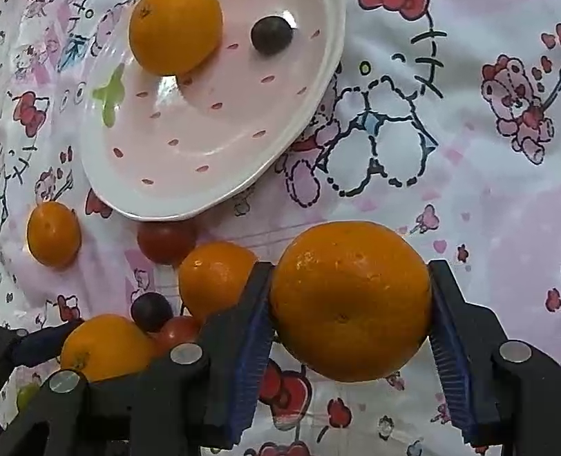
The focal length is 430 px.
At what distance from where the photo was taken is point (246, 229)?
0.724ft

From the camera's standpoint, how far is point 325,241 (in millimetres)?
102

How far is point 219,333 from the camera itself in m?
0.090

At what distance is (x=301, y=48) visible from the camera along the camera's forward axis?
0.752ft

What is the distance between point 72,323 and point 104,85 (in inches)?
6.62

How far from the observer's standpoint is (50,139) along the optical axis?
31.1 cm

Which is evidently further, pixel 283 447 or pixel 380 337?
pixel 283 447

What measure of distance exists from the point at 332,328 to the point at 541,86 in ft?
0.491

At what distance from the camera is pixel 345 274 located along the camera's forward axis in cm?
9.6

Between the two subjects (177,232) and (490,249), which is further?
(177,232)

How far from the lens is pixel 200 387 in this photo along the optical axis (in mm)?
77

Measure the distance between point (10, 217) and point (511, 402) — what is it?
0.358m

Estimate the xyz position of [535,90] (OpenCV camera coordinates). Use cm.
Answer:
(11.5, -6.0, 16.1)

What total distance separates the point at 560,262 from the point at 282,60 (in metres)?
0.185

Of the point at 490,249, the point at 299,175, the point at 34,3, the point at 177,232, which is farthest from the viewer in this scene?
the point at 34,3

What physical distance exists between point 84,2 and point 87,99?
145 millimetres

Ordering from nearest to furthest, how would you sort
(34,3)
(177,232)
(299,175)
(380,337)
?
(380,337), (299,175), (177,232), (34,3)

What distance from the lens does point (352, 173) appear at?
0.192 m

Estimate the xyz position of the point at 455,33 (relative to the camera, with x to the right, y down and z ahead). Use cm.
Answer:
(8.3, -9.3, 17.7)

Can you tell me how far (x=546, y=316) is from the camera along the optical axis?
5.43 inches

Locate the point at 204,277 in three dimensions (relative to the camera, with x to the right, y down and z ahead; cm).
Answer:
(-3.5, 2.3, 19.3)

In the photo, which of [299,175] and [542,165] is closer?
[542,165]

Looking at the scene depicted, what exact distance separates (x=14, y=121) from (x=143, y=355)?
25.6 cm
